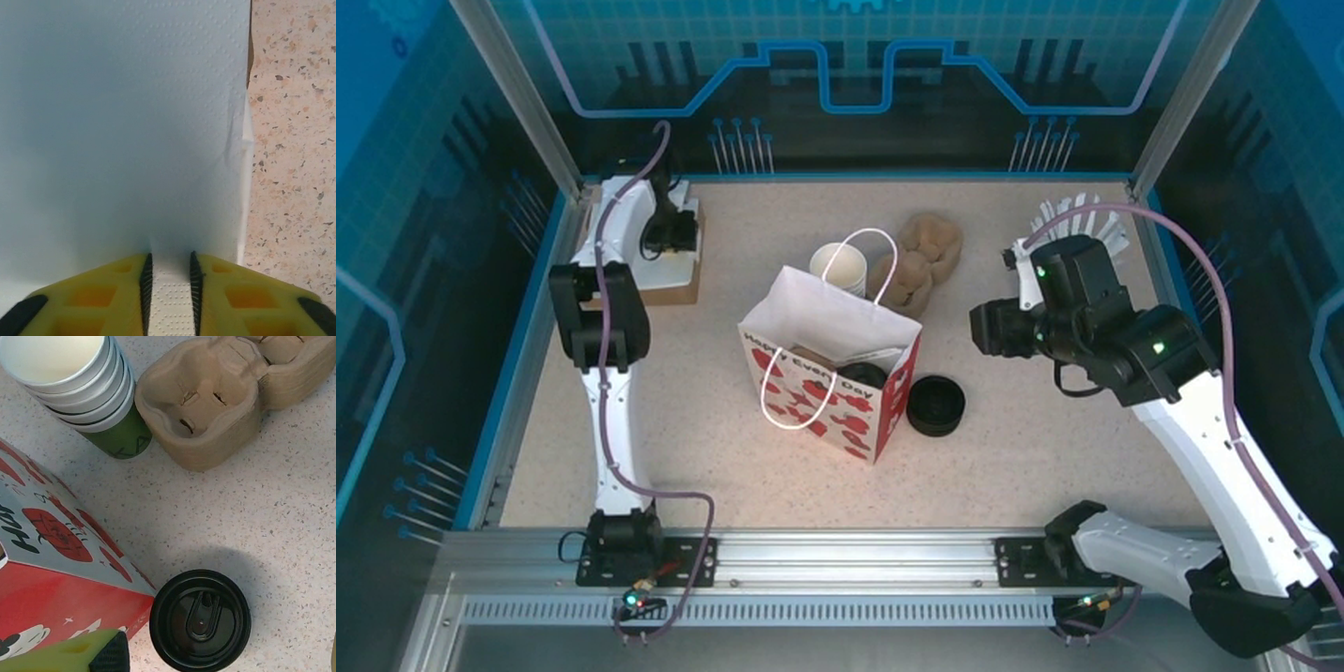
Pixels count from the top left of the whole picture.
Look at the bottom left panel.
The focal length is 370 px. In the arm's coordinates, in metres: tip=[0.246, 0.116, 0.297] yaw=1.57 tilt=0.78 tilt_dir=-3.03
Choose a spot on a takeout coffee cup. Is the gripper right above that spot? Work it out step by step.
Takeout coffee cup: at (62, 352)
Going straight down, the gripper lands at: (261, 634)
Offset right in the picture ≈ -0.155 m
Offset up in the picture ≈ 0.229 m
Picture right, in the arm's axes = (cos(yaw), sin(yaw)) = (cos(1.57), sin(1.57)) = (0.001, 1.000)
Picture up, in the arm's axes = (-sin(yaw), cos(yaw)) = (-1.000, 0.001)
Move = offset right × picture right + offset up × picture up = -0.155 × (0.001, 1.000) + 0.229 × (-1.000, 0.001) = (-0.229, -0.155) m
Goal = tip + move = (0.246, 0.116) + (-0.229, -0.155) = (0.017, -0.039) m
Distance to move = √((-0.229)² + (-0.155)²) = 0.277 m
Lined up (within 0.02 m)? 0.277 ≥ 0.02, so no
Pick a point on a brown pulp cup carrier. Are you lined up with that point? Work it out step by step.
Brown pulp cup carrier: at (240, 366)
Going straight down, the gripper lands at: (261, 634)
Offset right in the picture ≈ -0.006 m
Offset up in the picture ≈ 0.236 m
Picture right, in the arm's axes = (cos(yaw), sin(yaw)) = (cos(1.57), sin(1.57)) = (0.001, 1.000)
Picture up, in the arm's axes = (-sin(yaw), cos(yaw)) = (-1.000, 0.001)
Move = offset right × picture right + offset up × picture up = -0.006 × (0.001, 1.000) + 0.236 × (-1.000, 0.001) = (-0.236, -0.006) m
Goal = tip + move = (0.246, 0.116) + (-0.236, -0.006) = (0.010, 0.110) m
Distance to move = √((-0.236)² + (-0.006)²) = 0.236 m
Lined up (within 0.02 m)? 0.236 ≥ 0.02, so no
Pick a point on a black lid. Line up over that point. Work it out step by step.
Black lid: at (200, 620)
Going straight down, the gripper lands at: (261, 634)
Offset right in the picture ≈ -0.055 m
Offset up in the picture ≈ 0.013 m
Picture right, in the arm's axes = (cos(yaw), sin(yaw)) = (cos(1.57), sin(1.57)) = (0.001, 1.000)
Picture up, in the arm's axes = (-sin(yaw), cos(yaw)) = (-1.000, 0.001)
Move = offset right × picture right + offset up × picture up = -0.055 × (0.001, 1.000) + 0.013 × (-1.000, 0.001) = (-0.013, -0.055) m
Goal = tip + move = (0.246, 0.116) + (-0.013, -0.055) = (0.233, 0.061) m
Distance to move = √((-0.013)² + (-0.055)²) = 0.057 m
Lined up already (within 0.02 m)? 0.057 ≥ 0.02, so no
